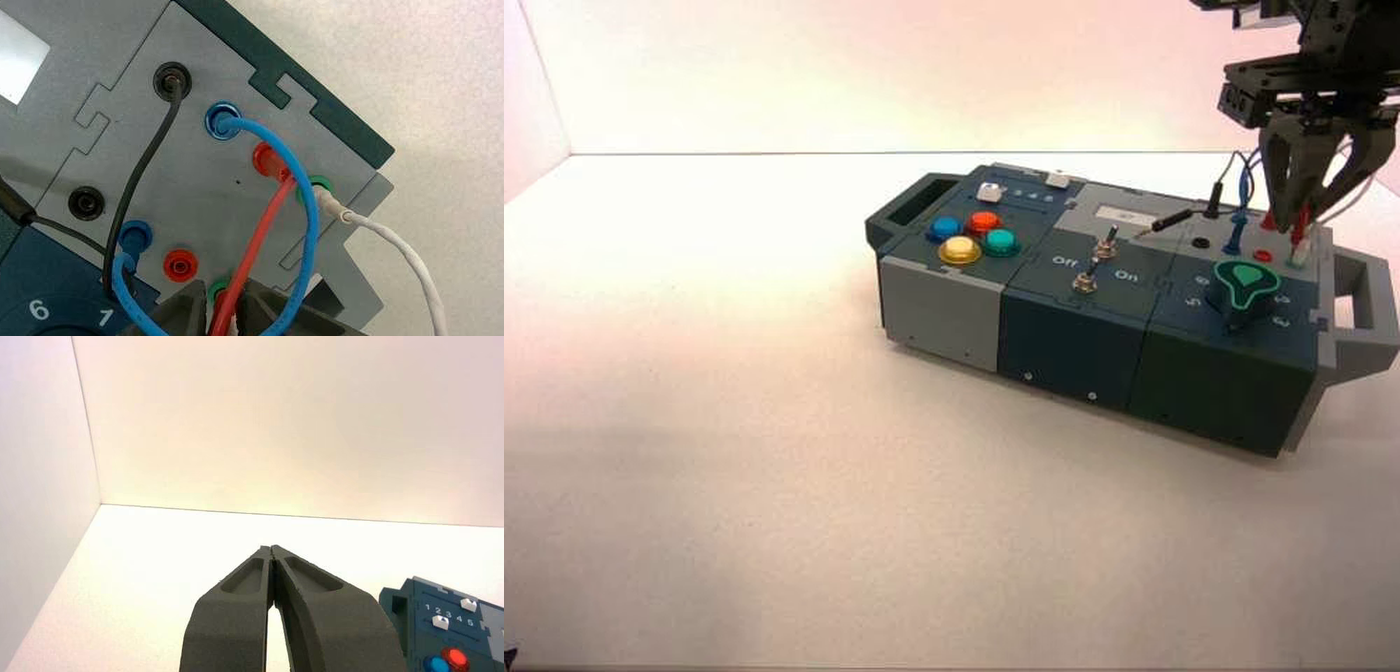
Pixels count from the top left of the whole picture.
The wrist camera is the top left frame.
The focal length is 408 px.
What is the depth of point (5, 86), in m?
0.14
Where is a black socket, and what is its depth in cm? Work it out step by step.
Position in the image: (85, 203)
Endpoints: (67, 203), (105, 203)
Apparent span = 105 - 67 = 38 px
Actual span ≈ 1.4 cm
Depth = focal length × actual span / apparent span = 408 × 1.4 / 38 = 15.0 cm
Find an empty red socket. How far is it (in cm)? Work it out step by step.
Position in the image: (179, 264)
Endpoints: (163, 264), (197, 264)
Apparent span = 197 - 163 = 34 px
Actual span ≈ 1.4 cm
Depth = focal length × actual span / apparent span = 408 × 1.4 / 34 = 16.8 cm
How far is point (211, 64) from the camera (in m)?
0.14
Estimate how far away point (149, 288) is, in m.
0.17
